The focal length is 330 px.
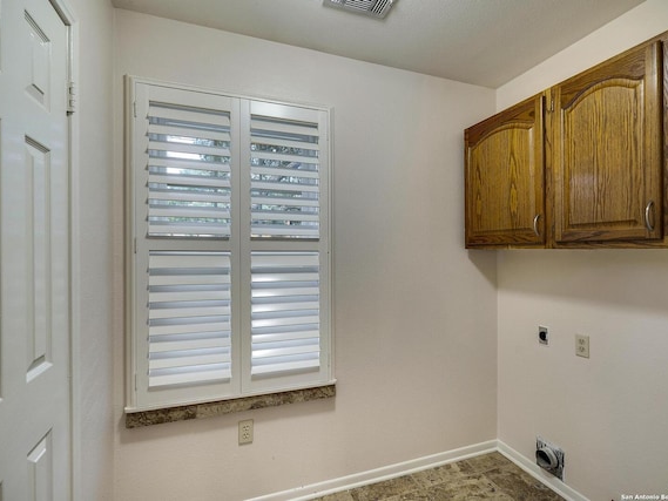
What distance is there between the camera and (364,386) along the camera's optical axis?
6.47ft

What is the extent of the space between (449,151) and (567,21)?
84 cm

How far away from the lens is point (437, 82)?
2.15 metres

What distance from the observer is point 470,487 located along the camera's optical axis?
189 cm

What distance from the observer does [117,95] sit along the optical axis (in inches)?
62.9

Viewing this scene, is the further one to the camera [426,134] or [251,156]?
[426,134]

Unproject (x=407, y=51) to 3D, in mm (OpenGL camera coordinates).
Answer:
(424, 1133, -1870)

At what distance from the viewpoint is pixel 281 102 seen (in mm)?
1797

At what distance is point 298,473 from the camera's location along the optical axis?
1.86m

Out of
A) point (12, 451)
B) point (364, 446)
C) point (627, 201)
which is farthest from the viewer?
point (364, 446)

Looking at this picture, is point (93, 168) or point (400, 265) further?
point (400, 265)

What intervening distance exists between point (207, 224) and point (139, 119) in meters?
0.57

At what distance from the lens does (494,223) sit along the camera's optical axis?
1.91 m

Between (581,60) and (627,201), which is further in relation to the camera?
(581,60)

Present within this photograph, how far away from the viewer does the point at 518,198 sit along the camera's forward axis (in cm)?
175

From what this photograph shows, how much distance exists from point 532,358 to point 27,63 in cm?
262

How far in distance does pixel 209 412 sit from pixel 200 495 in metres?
0.44

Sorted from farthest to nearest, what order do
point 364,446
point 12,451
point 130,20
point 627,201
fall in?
point 364,446 → point 130,20 → point 627,201 → point 12,451

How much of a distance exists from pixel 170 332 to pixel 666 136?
2.17 metres

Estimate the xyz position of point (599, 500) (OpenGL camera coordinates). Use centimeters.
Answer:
(137, -129, -165)

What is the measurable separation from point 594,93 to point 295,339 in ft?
5.91

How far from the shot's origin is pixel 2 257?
0.82 m

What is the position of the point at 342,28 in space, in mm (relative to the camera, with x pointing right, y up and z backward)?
(45, 1131, -1691)
